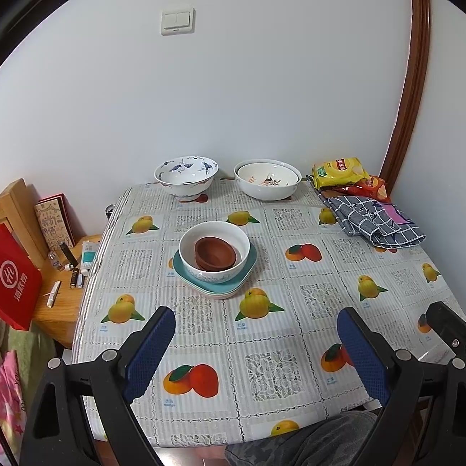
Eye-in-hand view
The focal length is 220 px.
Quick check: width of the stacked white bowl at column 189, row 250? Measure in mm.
The stacked white bowl at column 189, row 250: about 120 millimeters.
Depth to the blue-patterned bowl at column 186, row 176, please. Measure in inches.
Somewhere near 24.4 inches.
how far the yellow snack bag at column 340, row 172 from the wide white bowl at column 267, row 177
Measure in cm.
23.3 centimeters or so.
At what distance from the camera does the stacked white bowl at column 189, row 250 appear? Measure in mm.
The stacked white bowl at column 189, row 250 sits about 371 millimeters away.
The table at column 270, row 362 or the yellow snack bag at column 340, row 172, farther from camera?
The yellow snack bag, by depth.
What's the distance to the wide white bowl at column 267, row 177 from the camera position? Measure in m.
That's 0.673 meters.
